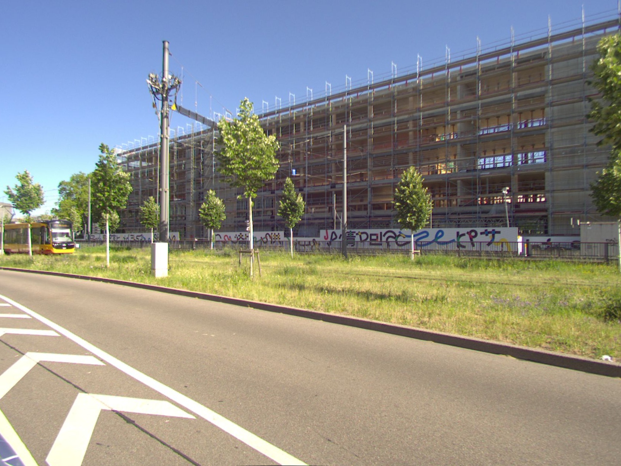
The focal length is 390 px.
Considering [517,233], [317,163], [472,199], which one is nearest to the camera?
[517,233]

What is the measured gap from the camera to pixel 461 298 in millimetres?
10149

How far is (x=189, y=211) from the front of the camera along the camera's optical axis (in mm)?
70775

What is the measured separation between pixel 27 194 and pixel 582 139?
45.8 metres

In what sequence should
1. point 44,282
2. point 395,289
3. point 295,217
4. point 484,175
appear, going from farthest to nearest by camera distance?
point 484,175
point 295,217
point 44,282
point 395,289

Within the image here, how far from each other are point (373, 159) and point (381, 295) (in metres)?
42.6

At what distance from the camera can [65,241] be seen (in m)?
35.9

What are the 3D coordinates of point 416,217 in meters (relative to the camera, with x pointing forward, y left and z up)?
(25.01, -6.68, 0.97)

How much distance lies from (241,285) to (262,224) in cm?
4726

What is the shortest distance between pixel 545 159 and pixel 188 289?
39577 millimetres

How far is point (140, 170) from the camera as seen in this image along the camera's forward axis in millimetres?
77228

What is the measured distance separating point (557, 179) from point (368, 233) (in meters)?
18.3

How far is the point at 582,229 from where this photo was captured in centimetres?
3748

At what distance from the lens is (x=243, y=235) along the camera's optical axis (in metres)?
57.7

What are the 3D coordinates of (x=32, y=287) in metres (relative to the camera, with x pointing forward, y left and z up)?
(11.81, 8.89, -1.71)

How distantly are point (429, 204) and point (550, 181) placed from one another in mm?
20740

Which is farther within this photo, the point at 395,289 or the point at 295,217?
the point at 295,217

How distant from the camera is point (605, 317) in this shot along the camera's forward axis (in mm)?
7200

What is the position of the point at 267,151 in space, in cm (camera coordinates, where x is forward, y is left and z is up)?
(1237, 139, 254)

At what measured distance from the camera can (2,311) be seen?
25.6 feet

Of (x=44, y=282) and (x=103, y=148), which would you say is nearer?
(x=44, y=282)

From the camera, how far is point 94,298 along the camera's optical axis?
31.2ft

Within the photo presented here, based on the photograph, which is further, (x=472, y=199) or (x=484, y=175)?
(x=472, y=199)
